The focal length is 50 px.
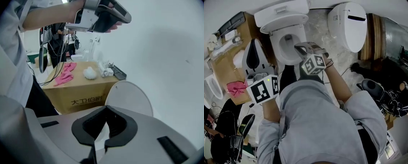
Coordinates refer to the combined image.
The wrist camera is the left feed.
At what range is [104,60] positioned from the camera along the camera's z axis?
1040 mm

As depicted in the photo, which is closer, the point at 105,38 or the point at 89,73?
the point at 89,73

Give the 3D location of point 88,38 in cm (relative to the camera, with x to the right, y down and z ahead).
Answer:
(-70.2, -216.5, 229.2)

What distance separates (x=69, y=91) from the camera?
1.348 feet

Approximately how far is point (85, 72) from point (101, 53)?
902 millimetres

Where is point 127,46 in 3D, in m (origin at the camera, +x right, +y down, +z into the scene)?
(0.267, -0.386, 0.485)

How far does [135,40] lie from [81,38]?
288.9cm

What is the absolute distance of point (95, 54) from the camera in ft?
5.474

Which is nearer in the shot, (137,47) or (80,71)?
(137,47)

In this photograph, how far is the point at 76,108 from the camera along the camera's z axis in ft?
1.914

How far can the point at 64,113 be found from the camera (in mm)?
592

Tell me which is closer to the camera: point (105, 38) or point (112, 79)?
point (112, 79)

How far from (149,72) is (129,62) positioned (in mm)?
232

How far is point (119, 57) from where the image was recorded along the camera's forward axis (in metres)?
0.633

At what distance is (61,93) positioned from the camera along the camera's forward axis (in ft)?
1.296

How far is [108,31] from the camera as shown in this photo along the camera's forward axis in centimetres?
13.7

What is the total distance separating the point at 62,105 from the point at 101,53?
1.207 meters

